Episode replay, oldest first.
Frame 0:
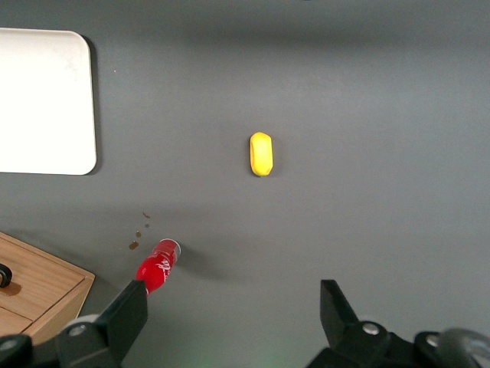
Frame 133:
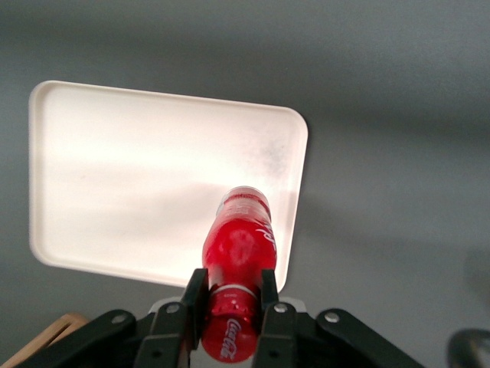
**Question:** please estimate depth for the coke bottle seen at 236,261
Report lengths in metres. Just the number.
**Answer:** 0.17

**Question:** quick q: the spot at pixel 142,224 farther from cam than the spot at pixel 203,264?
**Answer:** Yes.

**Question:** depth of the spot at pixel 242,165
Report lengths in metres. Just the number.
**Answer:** 0.40

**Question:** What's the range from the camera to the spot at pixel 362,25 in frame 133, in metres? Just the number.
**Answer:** 0.36

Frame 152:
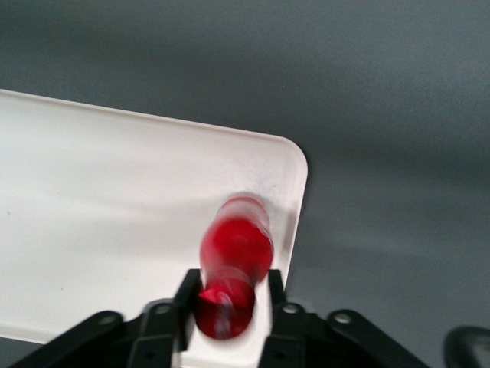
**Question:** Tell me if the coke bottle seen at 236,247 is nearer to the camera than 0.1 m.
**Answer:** No.

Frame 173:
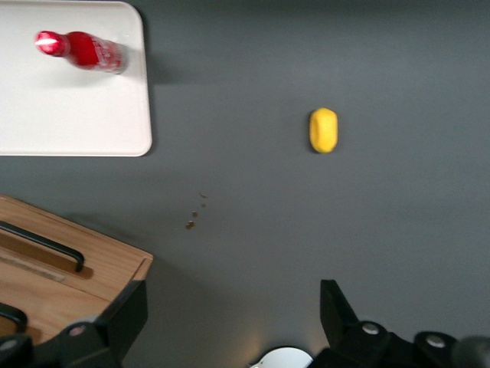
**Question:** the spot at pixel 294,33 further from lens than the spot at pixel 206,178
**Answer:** No.

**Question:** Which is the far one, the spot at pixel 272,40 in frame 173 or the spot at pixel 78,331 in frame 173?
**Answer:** spot at pixel 272,40 in frame 173

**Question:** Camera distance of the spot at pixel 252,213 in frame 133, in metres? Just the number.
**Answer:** 0.22

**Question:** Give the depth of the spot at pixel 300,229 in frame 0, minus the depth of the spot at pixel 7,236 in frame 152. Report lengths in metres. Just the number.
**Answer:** 0.30

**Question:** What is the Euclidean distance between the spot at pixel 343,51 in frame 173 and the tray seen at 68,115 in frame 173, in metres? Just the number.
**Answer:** 0.52

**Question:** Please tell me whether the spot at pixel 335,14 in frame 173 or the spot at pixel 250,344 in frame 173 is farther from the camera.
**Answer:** spot at pixel 250,344 in frame 173

